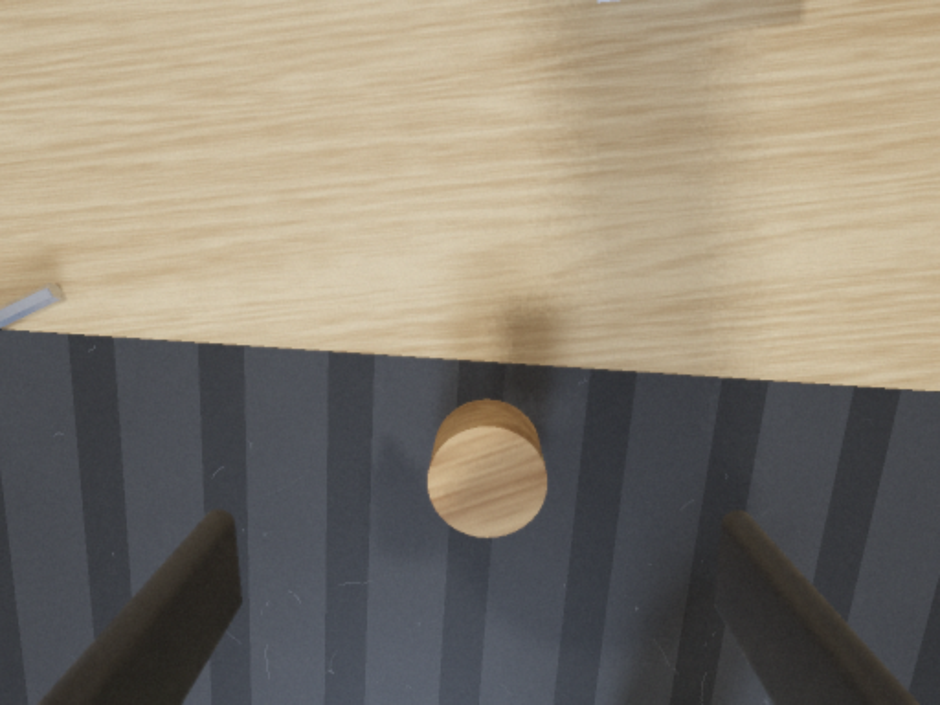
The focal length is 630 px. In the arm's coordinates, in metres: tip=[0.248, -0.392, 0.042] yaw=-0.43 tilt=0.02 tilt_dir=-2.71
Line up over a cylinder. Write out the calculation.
Cylinder: at (487, 469)
Spot straight below the gripper: (480, 392)
Gap right in the picture ≈ 0.003 m
Gap up in the picture ≈ -0.015 m
Picture right, in the arm's axes = (cos(yaw), sin(yaw)) = (cos(-0.43), sin(-0.43)) = (0.909, -0.417)
Picture up, in the arm's axes = (-sin(yaw), cos(yaw)) = (0.417, 0.909)
Move = gap right × picture right + gap up × picture up = 0.003 × (0.909, -0.417) + (-0.015) × (0.417, 0.909) = (-0.004, -0.015) m
New position = tip + move = (0.248, -0.392) + (-0.004, -0.015) = (0.244, -0.407) m
Distance to move = √((-0.004)² + (-0.015)²) = 0.016 m
Lined up before moving (within 0.02 m)? 0.016 < 0.02, so yes
